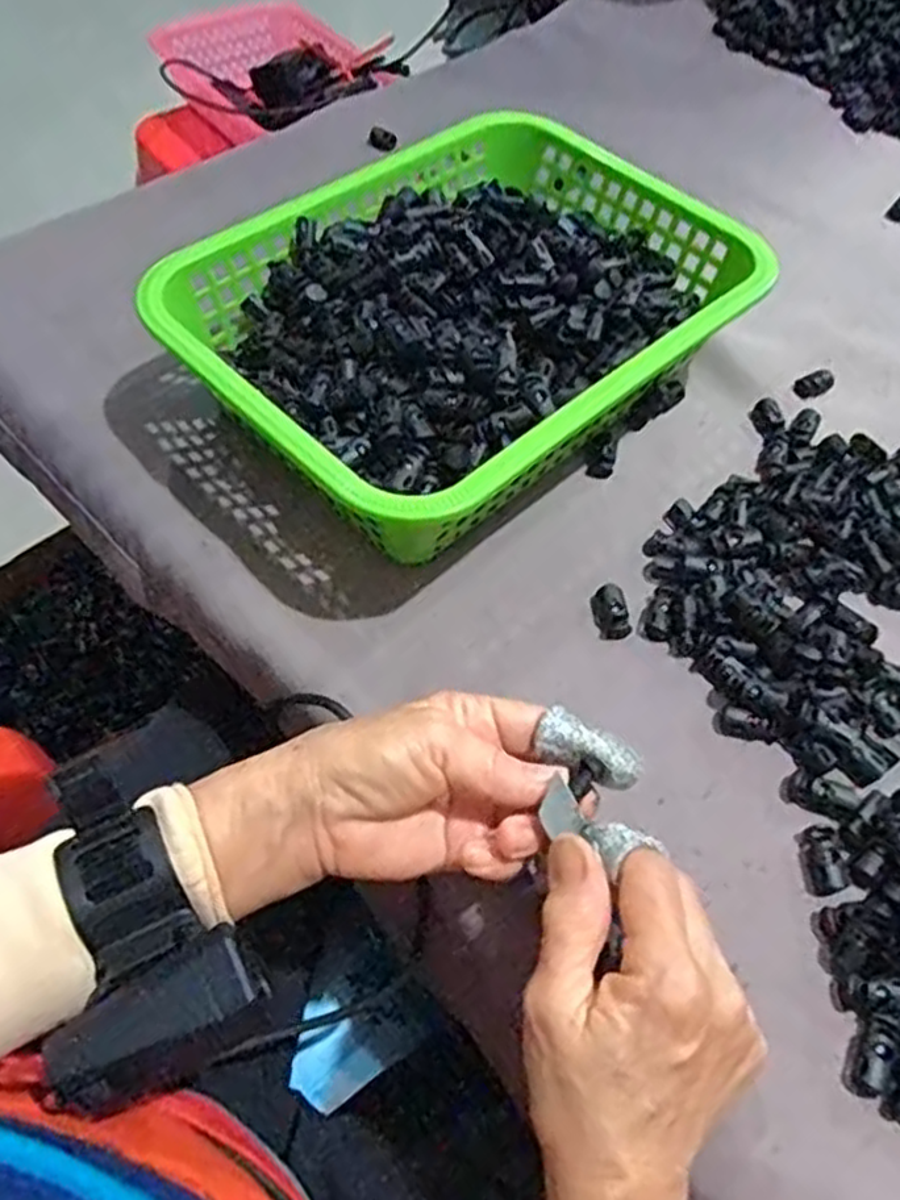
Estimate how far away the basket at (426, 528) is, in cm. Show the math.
Edges: (292, 470), (663, 180)
True span ~ 26.6 cm
Span in pixels = sqrt((663 - 292)**2 + (470 - 180)**2) = 471 px
Focal length ~ 870 px
Distance = focal length * true span / span in pixels = 870 * 26.6 / 471 = 49.1 cm
